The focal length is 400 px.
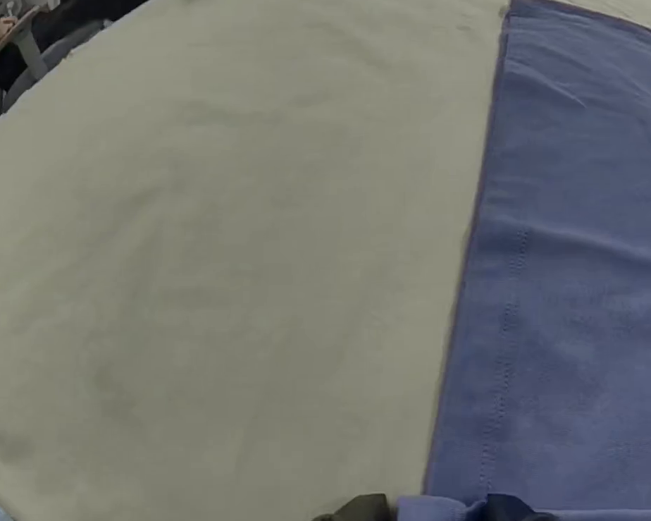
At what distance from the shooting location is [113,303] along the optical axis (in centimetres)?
17.5

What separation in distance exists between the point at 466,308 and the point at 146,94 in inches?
13.24

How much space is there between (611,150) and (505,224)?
0.086 meters

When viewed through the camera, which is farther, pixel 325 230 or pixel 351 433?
pixel 325 230

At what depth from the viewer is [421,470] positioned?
10.5 cm

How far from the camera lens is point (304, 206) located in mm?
179

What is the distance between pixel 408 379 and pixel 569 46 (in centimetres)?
29.0

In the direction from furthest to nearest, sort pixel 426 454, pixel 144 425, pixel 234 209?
pixel 234 209 > pixel 144 425 > pixel 426 454

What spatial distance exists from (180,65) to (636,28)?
440mm

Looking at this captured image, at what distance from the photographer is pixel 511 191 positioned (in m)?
0.159

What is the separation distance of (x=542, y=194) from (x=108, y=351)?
0.198m

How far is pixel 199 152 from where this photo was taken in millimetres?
232

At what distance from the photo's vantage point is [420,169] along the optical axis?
0.586ft

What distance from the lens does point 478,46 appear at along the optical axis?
0.843ft

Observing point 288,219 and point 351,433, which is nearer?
point 351,433

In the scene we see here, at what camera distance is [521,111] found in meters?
0.195

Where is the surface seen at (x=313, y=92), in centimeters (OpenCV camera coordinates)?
(-1.2, -10.7, 24.7)

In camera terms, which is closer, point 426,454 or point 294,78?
point 426,454

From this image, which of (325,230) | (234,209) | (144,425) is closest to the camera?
(144,425)

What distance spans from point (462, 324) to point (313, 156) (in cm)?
11.6

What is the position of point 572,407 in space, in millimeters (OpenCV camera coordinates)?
(86, 51, 115)

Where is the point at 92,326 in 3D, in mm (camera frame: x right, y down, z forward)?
(-111, 25, 170)

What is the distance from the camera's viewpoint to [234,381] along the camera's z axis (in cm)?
13.5
